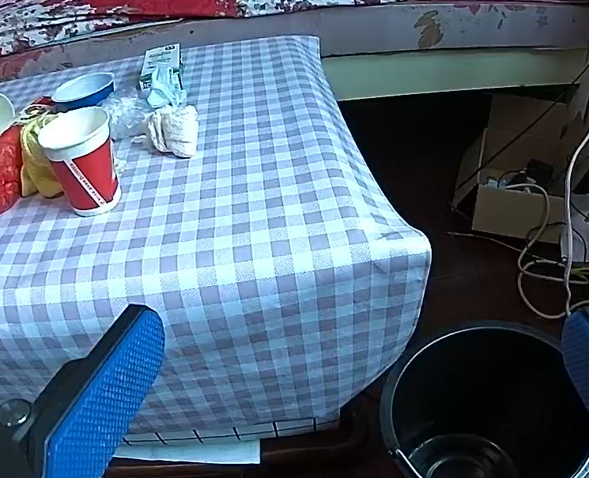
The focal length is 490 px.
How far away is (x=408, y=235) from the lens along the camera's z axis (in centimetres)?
37.9

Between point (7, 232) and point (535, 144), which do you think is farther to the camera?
point (535, 144)

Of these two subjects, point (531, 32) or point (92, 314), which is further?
point (531, 32)

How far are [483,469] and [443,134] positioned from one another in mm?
959

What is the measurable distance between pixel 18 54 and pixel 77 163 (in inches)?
23.23

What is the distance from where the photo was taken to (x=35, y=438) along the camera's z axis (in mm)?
71

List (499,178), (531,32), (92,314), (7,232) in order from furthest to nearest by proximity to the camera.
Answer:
(499,178), (531,32), (7,232), (92,314)

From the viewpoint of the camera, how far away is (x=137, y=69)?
708mm

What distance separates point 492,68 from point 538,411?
2.354 feet

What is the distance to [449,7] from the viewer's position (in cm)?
82.2

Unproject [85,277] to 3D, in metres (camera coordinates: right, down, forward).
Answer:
(-0.167, 0.035, 0.364)

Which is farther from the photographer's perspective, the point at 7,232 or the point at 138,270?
the point at 7,232

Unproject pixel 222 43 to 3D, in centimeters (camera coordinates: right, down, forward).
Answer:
(-13.7, -34.6, 81.7)

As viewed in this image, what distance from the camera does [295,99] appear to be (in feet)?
1.85

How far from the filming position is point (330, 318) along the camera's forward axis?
0.40 m

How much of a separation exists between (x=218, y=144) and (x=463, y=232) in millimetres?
674

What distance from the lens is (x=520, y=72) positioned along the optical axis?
94.5 centimetres

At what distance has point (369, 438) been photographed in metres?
0.66

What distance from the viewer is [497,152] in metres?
1.10

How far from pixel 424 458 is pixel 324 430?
0.528ft

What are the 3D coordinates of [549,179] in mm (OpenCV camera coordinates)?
(602, -129, 1032)

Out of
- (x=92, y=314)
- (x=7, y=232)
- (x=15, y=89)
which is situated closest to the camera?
(x=92, y=314)

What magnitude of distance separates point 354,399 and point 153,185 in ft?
1.25
